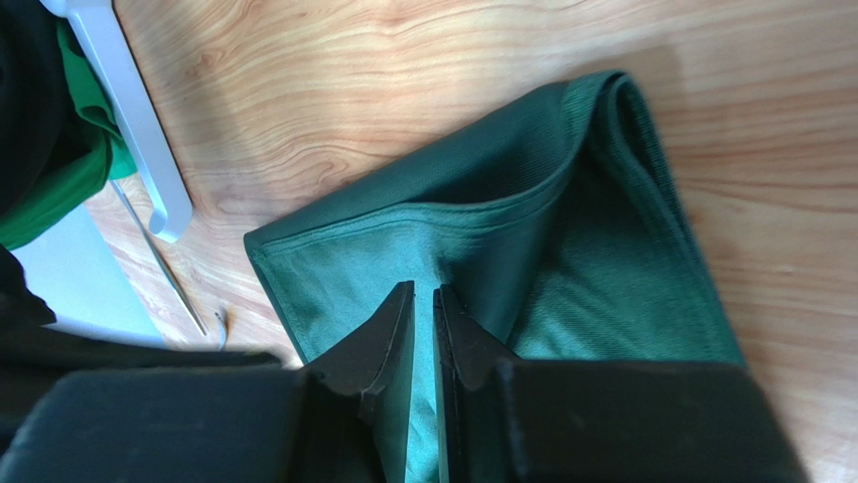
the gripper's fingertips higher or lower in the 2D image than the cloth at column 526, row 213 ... lower
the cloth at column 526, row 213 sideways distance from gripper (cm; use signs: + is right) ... 3
